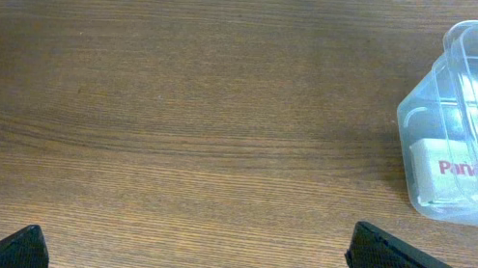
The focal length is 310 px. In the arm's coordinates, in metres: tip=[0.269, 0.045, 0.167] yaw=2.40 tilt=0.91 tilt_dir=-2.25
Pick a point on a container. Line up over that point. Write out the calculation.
Container: pixel (461, 77)
Spot straight below the gripper: (214, 266)
Error right in the image ≈ 0.173 m
Error up in the image ≈ 0.115 m
Image right, in the arm's axes = (cos(yaw), sin(yaw)) = (cos(2.40), sin(2.40)) = (-0.737, 0.675)
Image up, in the arm's axes = (-sin(yaw), cos(yaw)) = (-0.675, -0.737)
Move = error right × image right + error up × image up = 0.173 × (-0.737, 0.675) + 0.115 × (-0.675, -0.737) = (-0.205, 0.032) m
New position = tip + move = (0.269, 0.045) + (-0.205, 0.032) = (0.064, 0.077) m
Length of the move = √((-0.205)² + 0.032²) = 0.207 m
Lined up before moving (within 0.02 m)? 0.207 ≥ 0.02, so no
